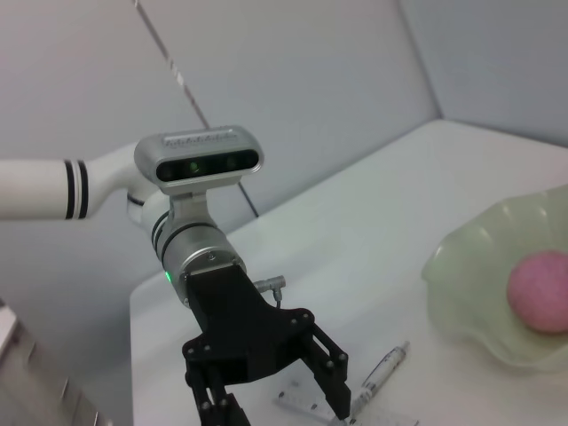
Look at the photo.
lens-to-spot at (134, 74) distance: 780 millimeters
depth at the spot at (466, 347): 458 millimeters
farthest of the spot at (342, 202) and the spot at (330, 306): the spot at (342, 202)
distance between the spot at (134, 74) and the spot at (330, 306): 448 millimeters
